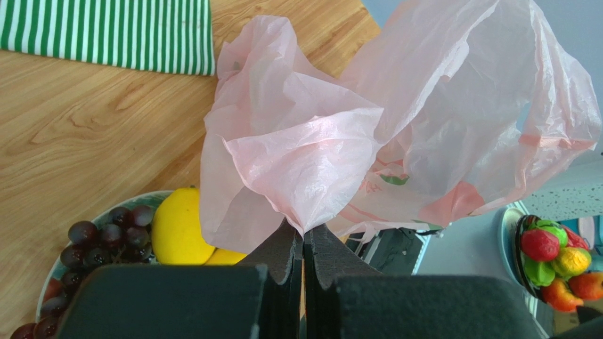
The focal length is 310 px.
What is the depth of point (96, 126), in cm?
33.4
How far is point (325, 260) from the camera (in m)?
0.084
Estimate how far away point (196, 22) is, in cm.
41.6
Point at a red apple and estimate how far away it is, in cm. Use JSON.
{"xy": [587, 283], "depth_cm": 69.6}
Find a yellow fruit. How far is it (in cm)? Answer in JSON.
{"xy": [181, 247], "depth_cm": 29.7}
